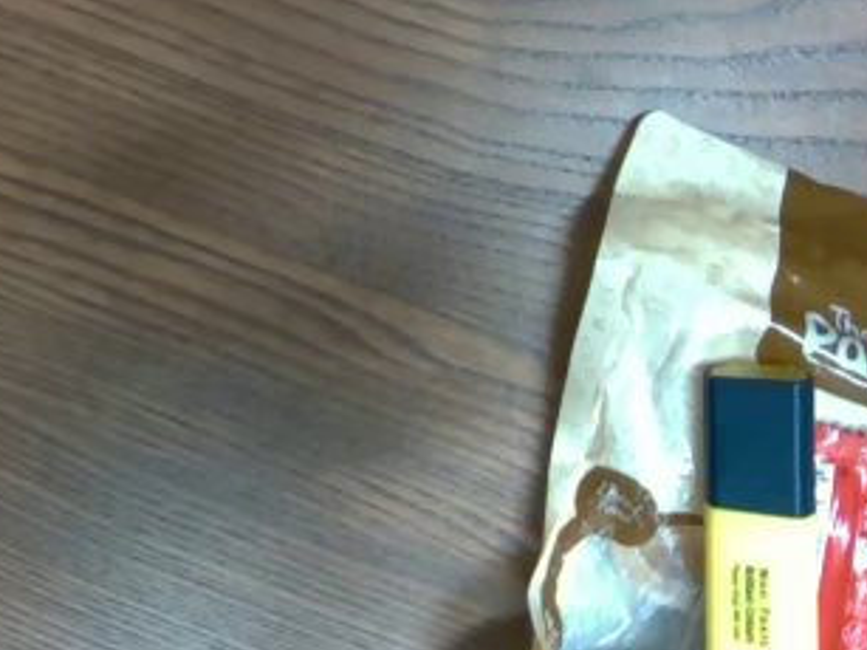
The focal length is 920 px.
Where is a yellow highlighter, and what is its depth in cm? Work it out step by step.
Pixel: (761, 394)
Endpoints: (707, 562), (817, 562)
Size in pixels = 817 - 707 = 110 px
Physical size ≈ 2.5 cm
Distance = focal length * physical size / size in pixels = 920 * 2.5 / 110 = 20.9 cm
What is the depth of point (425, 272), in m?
0.27
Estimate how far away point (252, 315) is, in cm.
27.2
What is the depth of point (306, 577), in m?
0.28
